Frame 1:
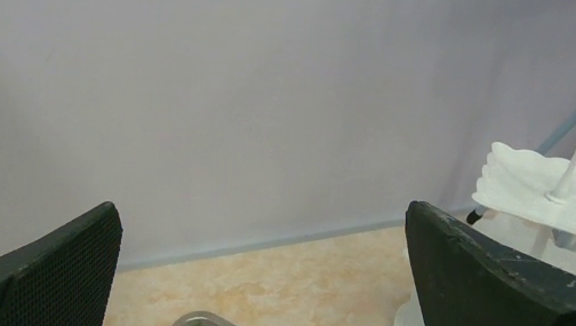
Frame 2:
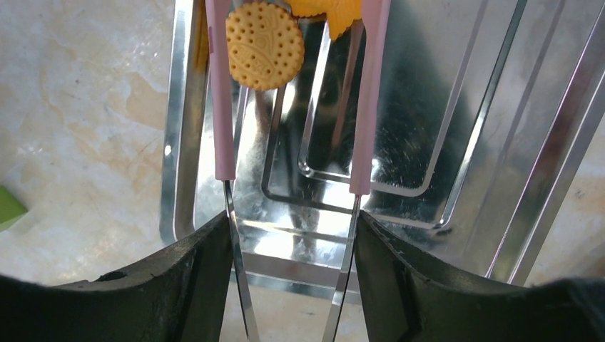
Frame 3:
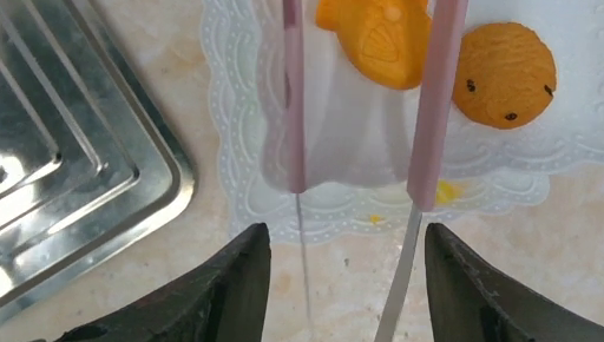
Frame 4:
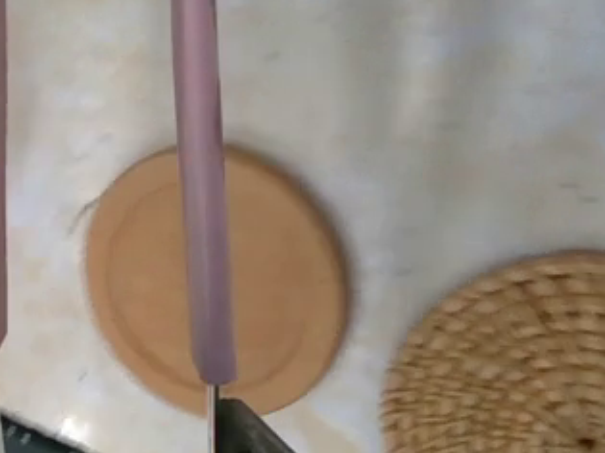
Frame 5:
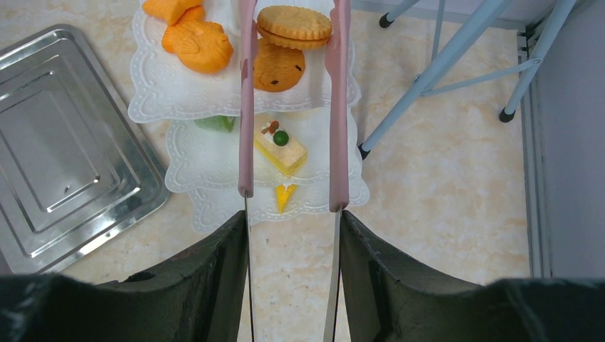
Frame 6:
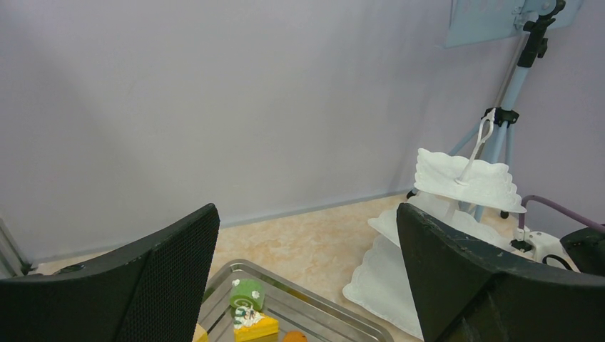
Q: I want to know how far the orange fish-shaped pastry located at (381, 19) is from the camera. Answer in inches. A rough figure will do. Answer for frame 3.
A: It's 7 in away.
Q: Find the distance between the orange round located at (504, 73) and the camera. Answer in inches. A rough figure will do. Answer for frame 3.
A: Roughly 7 in.
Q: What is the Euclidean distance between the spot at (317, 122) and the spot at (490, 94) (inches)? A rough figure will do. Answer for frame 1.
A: It comes to 12 in.
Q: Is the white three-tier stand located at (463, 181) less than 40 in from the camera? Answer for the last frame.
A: Yep.
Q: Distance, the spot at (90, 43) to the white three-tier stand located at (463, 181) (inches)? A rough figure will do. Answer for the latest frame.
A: Around 25 in.
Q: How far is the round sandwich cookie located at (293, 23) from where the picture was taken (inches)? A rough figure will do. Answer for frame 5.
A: It's 7 in away.
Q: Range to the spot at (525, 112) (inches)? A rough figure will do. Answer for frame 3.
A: 7 in.
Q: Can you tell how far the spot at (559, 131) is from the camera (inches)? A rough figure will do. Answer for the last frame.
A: Around 30 in.
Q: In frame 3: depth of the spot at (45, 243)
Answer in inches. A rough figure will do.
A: Close to 17 in.
